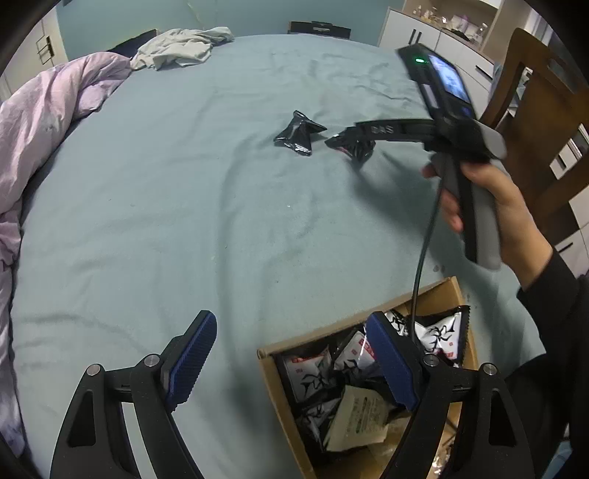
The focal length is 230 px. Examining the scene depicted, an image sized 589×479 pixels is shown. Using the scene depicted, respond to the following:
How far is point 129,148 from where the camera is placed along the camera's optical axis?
267 mm

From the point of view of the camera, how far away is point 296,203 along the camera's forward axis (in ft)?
0.830

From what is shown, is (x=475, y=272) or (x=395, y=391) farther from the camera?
(x=475, y=272)

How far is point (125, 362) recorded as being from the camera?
0.536 ft

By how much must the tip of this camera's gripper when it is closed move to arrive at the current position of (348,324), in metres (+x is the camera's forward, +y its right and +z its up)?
(0.021, 0.039, -0.016)

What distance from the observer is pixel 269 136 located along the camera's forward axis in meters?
0.291

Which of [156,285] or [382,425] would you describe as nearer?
[382,425]

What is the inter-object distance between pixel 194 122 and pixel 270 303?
0.300m

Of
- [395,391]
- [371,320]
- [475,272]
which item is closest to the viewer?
[395,391]

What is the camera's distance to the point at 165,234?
22.1cm

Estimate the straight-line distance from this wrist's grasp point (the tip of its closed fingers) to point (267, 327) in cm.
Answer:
8.1

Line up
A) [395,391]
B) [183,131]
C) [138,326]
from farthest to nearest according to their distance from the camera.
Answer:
[183,131] > [138,326] > [395,391]

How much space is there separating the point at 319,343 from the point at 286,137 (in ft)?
0.818

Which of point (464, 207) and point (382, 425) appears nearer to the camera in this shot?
point (382, 425)

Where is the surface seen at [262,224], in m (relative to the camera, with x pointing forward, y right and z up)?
(0.238, -0.032, 0.028)

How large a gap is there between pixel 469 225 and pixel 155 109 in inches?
19.83

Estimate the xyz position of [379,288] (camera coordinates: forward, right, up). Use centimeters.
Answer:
(22.7, 9.2, -3.9)

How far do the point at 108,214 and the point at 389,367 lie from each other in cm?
32.8

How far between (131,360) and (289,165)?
11.33 inches

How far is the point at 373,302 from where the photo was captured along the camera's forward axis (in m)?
0.220

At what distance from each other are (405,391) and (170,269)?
221 mm

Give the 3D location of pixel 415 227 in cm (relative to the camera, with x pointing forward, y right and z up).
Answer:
(26.1, 15.8, 3.1)

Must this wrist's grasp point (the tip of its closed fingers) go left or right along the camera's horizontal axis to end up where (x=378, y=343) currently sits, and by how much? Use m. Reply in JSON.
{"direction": "right", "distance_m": 0.042}

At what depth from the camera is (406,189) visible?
0.930 feet

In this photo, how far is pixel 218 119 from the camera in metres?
0.300

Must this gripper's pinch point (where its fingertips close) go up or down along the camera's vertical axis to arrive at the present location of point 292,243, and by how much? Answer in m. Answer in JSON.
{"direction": "up", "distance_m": 0.044}

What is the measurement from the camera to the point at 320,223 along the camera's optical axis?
9.75 inches
